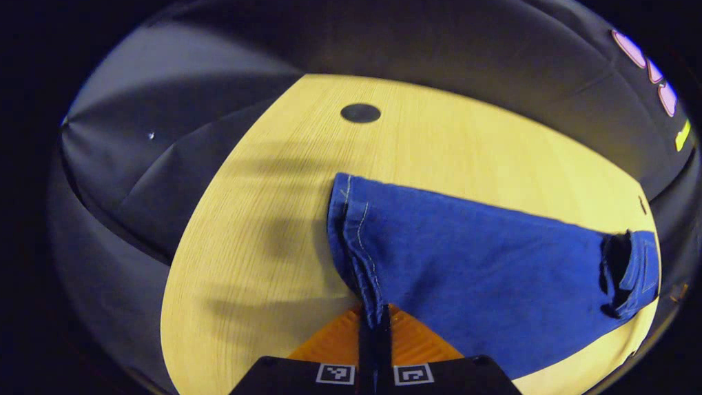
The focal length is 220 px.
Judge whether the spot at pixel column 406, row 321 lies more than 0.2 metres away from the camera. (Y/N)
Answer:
N
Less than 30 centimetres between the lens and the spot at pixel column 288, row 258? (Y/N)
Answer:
Y
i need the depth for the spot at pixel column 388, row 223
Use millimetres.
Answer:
164 millimetres
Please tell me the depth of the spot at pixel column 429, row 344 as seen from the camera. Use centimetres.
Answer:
7.4 centimetres
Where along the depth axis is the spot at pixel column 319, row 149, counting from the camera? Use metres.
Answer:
0.214 metres
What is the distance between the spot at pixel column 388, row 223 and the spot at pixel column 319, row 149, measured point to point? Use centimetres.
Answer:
10.9 centimetres
